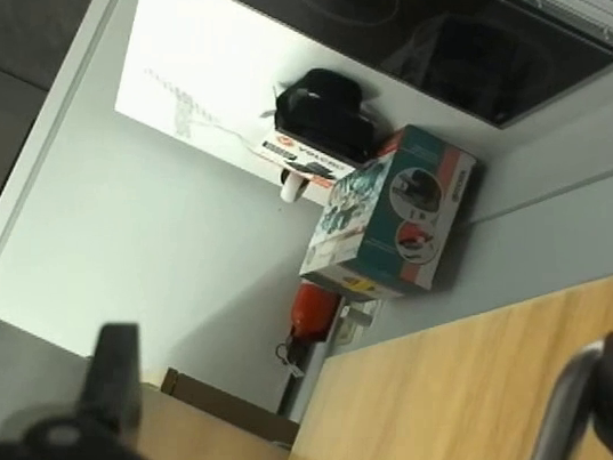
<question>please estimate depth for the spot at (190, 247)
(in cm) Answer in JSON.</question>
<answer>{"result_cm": 187}</answer>
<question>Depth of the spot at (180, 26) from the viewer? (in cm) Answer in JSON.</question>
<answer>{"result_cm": 135}</answer>
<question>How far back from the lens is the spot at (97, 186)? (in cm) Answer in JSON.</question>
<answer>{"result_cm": 185}</answer>
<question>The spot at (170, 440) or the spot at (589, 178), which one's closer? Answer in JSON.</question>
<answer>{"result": "spot at (170, 440)"}</answer>
